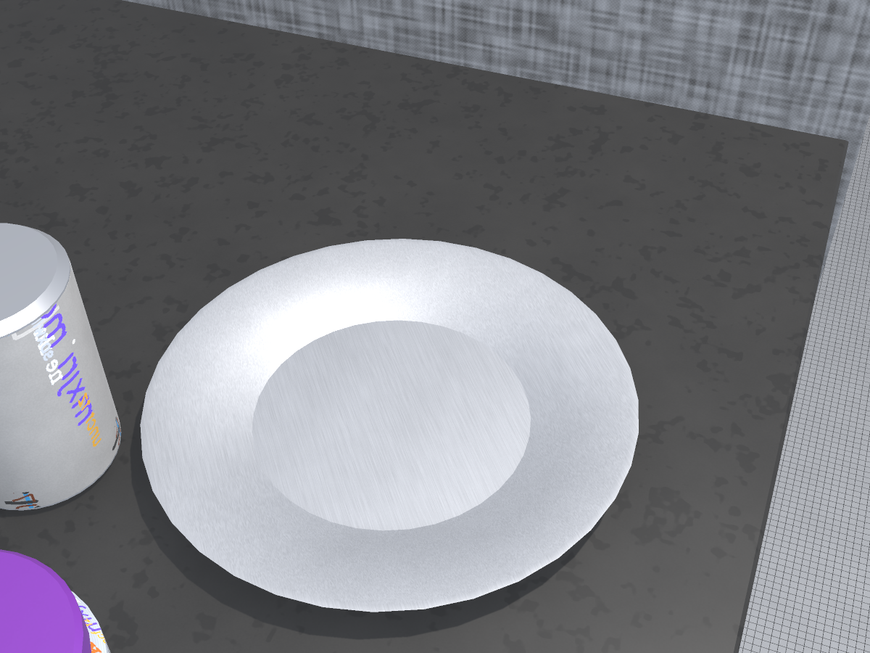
**How big is the depth gap between the point at [500, 204] and the plate at [389, 425]?**
0.127 m

**How big is the depth gap between the point at [99, 294] and the point at [31, 463]?**
0.127 m

**How big is the depth gap between the point at [43, 224] and the point at [307, 454]?**
0.131 m

**How big is the depth gap between the point at [861, 388] and the point at [563, 421]?**
0.993 m

